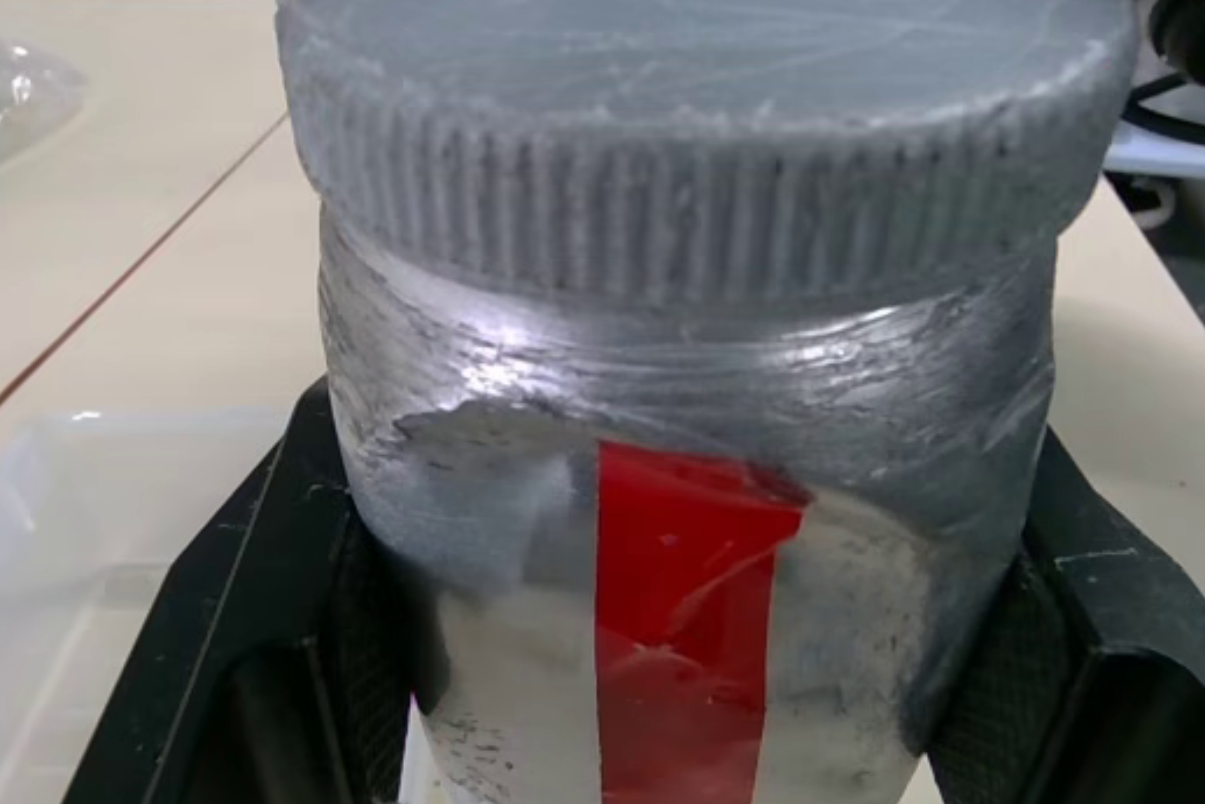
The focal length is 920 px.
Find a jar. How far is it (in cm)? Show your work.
Pixel: (707, 609)
Endpoints: (329, 361), (1050, 361)
Size in the image = 1050 - 329 = 721 px
Real size ≈ 4.7 cm
Distance from the camera = focal length · real size / size in the image = 920 · 4.7 / 721 = 6.0 cm
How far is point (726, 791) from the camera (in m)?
0.067
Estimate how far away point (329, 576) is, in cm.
6.2
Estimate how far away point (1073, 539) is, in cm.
6.3
